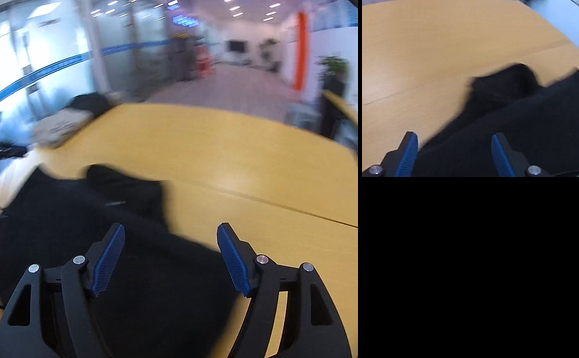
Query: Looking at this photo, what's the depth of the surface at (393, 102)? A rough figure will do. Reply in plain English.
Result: It's roughly 261 mm from the lens.
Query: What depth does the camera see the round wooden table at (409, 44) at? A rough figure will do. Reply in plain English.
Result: 362 mm from the camera.
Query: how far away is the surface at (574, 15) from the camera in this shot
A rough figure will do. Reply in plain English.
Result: The depth is 1302 mm.
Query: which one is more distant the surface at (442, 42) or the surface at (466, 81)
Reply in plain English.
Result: It's the surface at (442, 42).
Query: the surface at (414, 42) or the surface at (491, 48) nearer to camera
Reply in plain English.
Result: The surface at (414, 42).
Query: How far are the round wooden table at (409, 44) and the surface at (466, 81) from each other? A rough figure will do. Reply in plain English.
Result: Around 152 mm, point to point.
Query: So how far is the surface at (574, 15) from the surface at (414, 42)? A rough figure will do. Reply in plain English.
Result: approx 1540 mm
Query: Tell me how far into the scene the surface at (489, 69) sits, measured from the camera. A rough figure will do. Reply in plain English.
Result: Looks like 388 mm.
